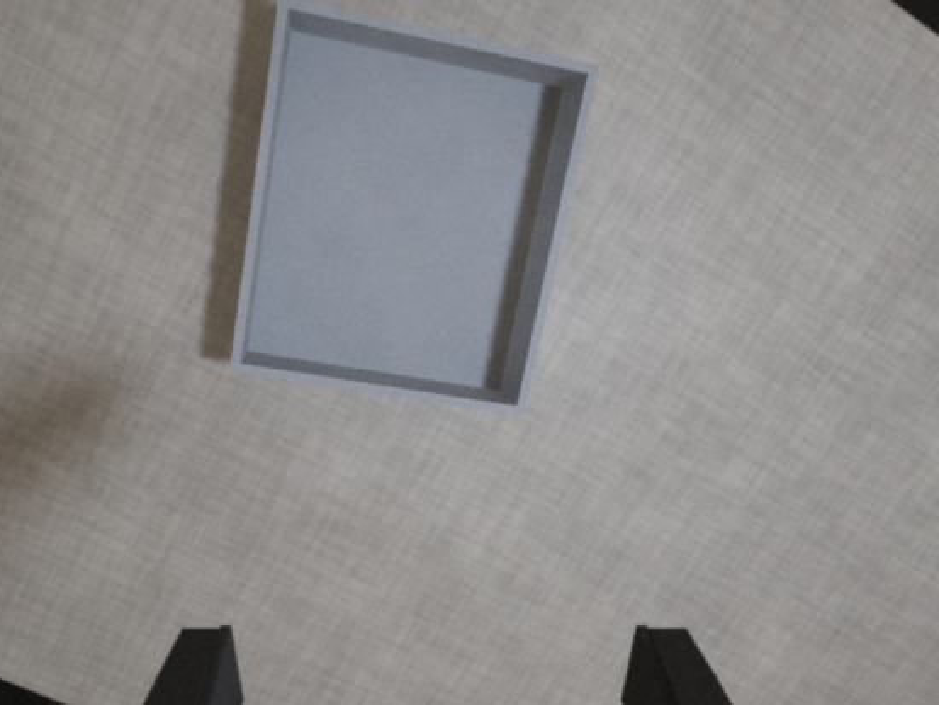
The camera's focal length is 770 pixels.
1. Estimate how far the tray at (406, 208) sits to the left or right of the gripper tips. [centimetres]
Left: 0.4 centimetres
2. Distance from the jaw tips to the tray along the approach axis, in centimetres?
27.3 centimetres
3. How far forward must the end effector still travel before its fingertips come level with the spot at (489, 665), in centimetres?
20.8 centimetres
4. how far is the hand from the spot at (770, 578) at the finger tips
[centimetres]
36.9 centimetres
